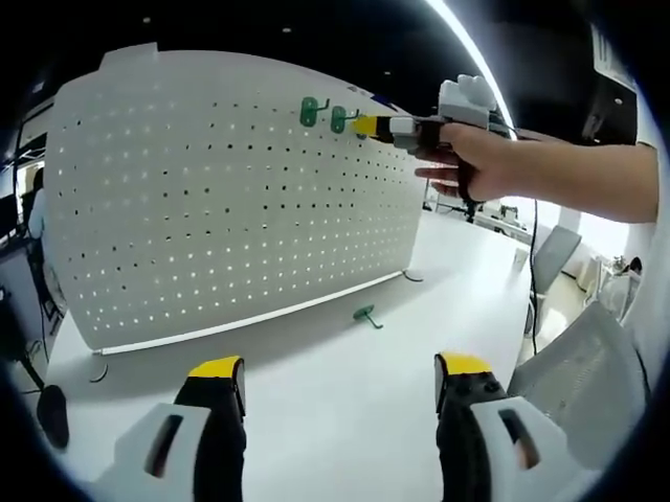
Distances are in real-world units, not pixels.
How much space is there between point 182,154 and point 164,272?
0.466 ft

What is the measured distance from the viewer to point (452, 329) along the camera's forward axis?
1.177 ft

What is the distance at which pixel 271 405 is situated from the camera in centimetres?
19.8

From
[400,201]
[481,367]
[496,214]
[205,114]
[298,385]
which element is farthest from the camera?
[496,214]

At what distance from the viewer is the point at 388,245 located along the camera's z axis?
0.485 m

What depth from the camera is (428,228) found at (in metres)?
1.182

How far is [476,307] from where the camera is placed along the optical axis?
43.5cm

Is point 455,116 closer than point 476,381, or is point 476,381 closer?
point 476,381

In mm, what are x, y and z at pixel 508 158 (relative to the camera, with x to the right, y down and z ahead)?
(170, -97, 157)

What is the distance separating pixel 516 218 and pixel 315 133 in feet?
14.055

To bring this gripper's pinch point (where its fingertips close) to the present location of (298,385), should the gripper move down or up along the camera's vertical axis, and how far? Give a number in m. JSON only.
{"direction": "down", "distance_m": 0.106}

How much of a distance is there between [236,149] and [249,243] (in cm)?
12.4

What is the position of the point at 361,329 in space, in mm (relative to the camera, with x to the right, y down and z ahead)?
(38, 121, 346)

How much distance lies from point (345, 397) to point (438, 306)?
298mm

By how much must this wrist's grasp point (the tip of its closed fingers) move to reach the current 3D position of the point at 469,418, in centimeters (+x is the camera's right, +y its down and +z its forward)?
(4.6, 0.4, -7.6)

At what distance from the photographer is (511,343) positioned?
0.311 m

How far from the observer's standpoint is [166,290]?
0.219 m

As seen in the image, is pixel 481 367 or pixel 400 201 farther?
pixel 400 201

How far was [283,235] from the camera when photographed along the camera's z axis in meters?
0.308

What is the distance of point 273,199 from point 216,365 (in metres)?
0.231

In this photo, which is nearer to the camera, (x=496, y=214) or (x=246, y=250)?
(x=246, y=250)

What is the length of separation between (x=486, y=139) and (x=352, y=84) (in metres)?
3.770

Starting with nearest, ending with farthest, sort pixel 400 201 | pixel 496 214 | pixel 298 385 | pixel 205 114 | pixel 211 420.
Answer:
pixel 211 420 < pixel 205 114 < pixel 298 385 < pixel 400 201 < pixel 496 214

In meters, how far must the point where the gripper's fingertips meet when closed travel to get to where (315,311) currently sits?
0.264

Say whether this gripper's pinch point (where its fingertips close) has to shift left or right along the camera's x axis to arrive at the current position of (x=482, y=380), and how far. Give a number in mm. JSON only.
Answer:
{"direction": "right", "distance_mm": 64}

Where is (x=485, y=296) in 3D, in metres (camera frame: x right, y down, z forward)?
(0.389, 0.108, 0.486)

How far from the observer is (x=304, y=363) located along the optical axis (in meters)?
0.267
